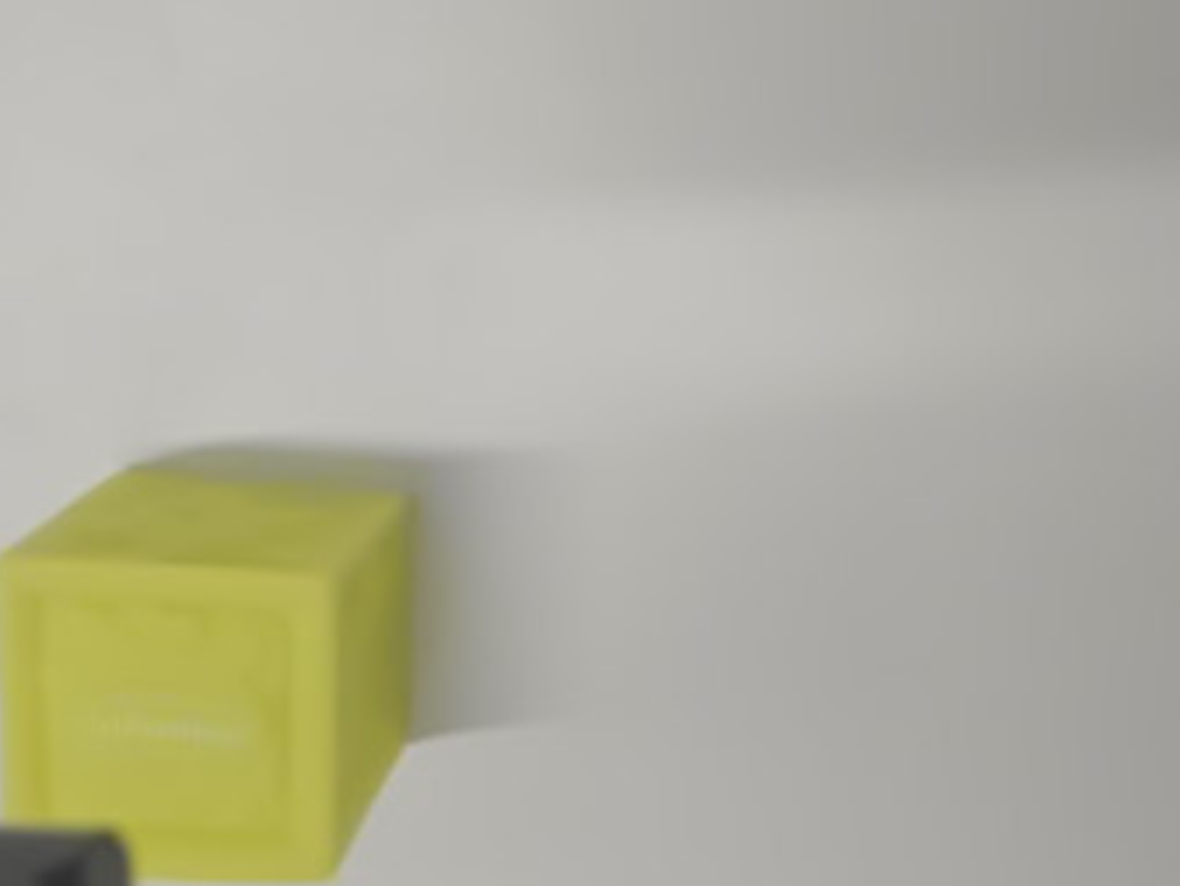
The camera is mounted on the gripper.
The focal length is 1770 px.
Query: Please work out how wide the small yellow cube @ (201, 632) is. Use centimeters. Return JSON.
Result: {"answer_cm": 7}
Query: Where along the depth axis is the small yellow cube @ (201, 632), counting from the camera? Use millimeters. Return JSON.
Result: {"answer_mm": 294}
